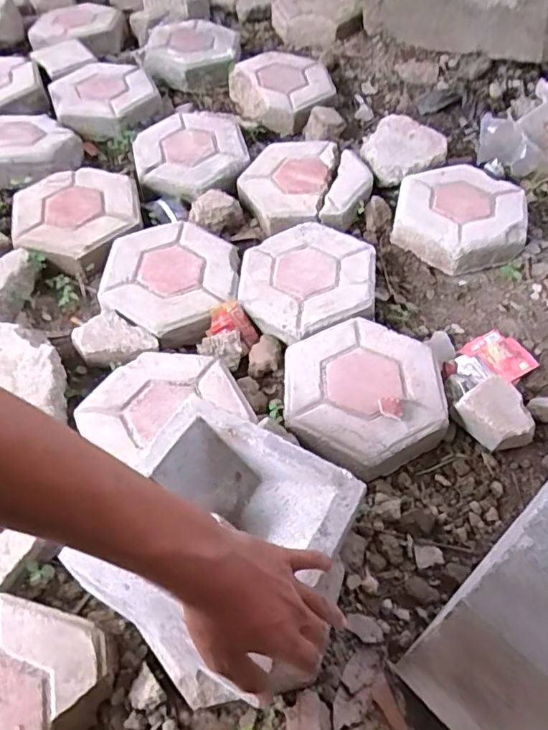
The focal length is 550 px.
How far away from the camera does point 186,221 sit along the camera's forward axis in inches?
35.68

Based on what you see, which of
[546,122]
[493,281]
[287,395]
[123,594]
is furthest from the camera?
[546,122]

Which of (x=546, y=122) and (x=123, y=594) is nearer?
(x=123, y=594)

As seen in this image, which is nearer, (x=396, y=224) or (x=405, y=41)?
(x=396, y=224)

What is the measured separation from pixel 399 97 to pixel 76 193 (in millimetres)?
698

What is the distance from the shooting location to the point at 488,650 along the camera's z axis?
1.097ft

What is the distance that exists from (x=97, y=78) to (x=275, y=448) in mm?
986

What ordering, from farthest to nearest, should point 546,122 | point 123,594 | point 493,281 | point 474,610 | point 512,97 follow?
point 512,97, point 546,122, point 493,281, point 123,594, point 474,610

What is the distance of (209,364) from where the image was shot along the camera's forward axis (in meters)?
0.736

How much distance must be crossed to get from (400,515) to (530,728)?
11.08 inches

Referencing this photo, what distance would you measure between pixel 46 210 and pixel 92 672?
2.211 ft

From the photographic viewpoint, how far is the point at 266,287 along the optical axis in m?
0.808

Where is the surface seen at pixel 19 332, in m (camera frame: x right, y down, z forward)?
(-0.344, -0.044, 0.747)

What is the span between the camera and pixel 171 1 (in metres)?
1.397

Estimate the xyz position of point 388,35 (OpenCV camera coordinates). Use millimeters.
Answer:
(261, -753, 1266)

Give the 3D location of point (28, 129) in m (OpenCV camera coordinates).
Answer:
(-0.444, -0.425, 1.001)

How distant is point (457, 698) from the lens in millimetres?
443

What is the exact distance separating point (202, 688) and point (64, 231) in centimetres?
67.6

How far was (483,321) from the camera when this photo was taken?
2.690 feet

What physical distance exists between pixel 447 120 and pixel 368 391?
72.7 cm

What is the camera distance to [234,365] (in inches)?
30.96

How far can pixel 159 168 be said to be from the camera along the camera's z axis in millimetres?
972
